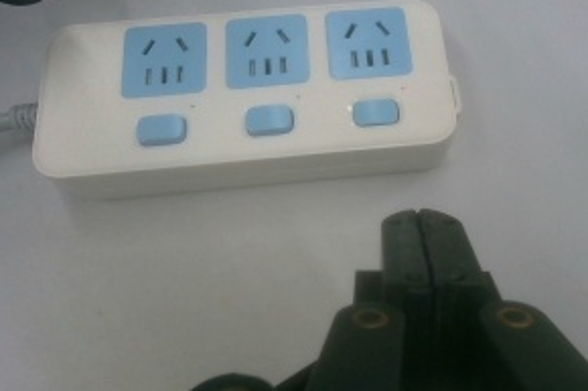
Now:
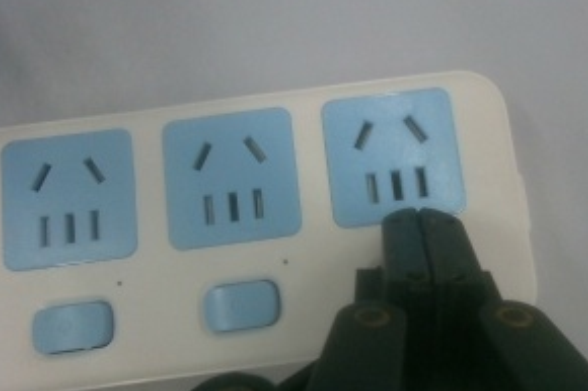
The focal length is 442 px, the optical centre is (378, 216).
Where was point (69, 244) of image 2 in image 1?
[163, 84]
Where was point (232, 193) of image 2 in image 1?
[267, 59]
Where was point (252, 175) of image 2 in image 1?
[280, 49]
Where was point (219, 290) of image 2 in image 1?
[255, 111]
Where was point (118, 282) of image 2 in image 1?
[192, 105]
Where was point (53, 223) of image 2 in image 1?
[154, 72]
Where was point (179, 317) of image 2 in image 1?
[229, 126]
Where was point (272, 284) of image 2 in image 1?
[289, 108]
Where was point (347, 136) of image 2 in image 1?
[341, 31]
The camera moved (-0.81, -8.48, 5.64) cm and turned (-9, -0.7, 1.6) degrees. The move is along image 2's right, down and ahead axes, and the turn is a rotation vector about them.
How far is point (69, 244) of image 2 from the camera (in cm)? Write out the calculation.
Same point in image 1: (163, 84)
Lens distortion: small
With the camera's turn undone = (163, 84) rotated by (9, 0.7, -1.6) degrees = (152, 12)
Parallax in y = 12 - 244 = -232 px
Pixels from centre = 12 - 216 = -204 px
Depth = (focal length × move down - pixels from centre × move ahead) / parallax = (442 × (-8.48) - (-204) × 5.64) / (-232) = (-3748.16 - (-1150.56)) / (-232) = -2597.6 / (-232) = 11.2 cm
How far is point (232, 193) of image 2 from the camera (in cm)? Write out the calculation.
Same point in image 1: (267, 59)
Lens distortion: small
With the camera's turn undone = (267, 59) rotated by (9, 0.7, -1.6) degrees = (259, -20)
Parallax in y = -20 - 193 = -213 px
Pixels from centre = -20 - 216 = -236 px
Depth = (focal length × move down - pixels from centre × move ahead) / parallax = (442 × (-8.48) - (-236) × 5.64) / (-213) = (-3748.16 - (-1331.04)) / (-213) = -2417.12 / (-213) = 11.3 cm
